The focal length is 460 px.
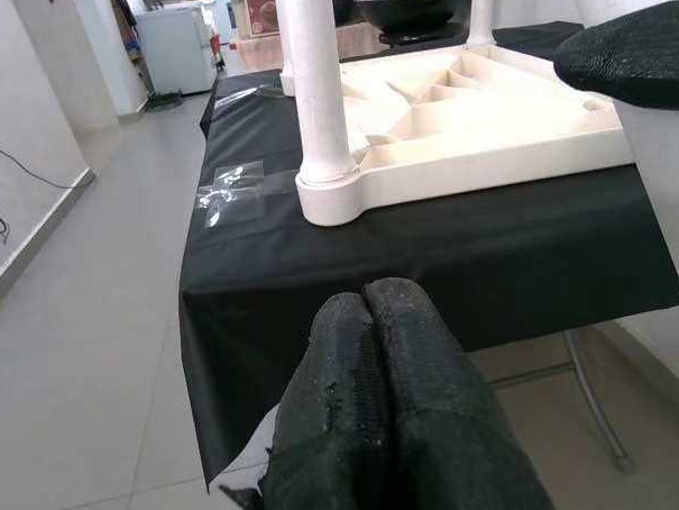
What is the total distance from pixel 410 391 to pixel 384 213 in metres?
0.304

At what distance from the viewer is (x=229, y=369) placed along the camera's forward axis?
1.088 ft

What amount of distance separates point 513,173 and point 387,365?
1.099 ft

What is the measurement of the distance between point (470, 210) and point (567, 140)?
3.75 inches

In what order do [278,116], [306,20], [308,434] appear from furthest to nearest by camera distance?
1. [278,116]
2. [306,20]
3. [308,434]

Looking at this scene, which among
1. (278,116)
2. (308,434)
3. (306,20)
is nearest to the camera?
(308,434)

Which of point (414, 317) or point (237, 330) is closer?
point (414, 317)

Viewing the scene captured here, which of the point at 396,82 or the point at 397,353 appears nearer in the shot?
the point at 397,353

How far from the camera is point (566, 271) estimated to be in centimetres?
33.0

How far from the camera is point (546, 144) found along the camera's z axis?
0.356 m

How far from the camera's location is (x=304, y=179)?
34.5 centimetres

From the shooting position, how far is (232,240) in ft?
1.202

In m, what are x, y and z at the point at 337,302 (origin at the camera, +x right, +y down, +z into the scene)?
(0.000, 0.009, 0.087)

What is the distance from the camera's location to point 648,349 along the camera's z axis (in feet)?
3.111

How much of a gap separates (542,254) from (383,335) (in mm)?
286

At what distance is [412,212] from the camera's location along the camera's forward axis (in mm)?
357

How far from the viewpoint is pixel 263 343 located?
32.8 centimetres

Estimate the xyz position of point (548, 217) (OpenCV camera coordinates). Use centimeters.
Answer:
(15.1, -2.7, 33.1)

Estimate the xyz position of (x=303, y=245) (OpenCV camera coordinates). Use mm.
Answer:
(-27, -7, 341)

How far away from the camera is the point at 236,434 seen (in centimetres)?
33.6

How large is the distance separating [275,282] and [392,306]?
0.792 ft

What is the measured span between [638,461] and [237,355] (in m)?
0.884

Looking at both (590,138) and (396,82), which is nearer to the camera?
(590,138)
